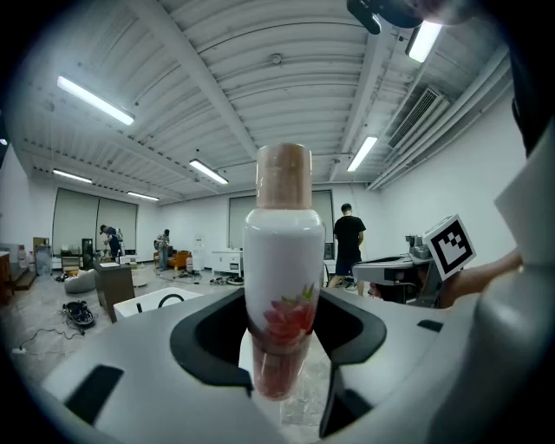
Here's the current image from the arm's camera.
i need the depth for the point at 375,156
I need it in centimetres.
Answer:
245.5 centimetres
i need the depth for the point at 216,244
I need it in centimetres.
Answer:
422.2 centimetres
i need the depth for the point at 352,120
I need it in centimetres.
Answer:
144.2 centimetres
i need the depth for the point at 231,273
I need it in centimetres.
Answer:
375.4 centimetres
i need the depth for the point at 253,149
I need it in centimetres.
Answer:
226.3 centimetres
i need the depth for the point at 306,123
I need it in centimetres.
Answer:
176.1 centimetres
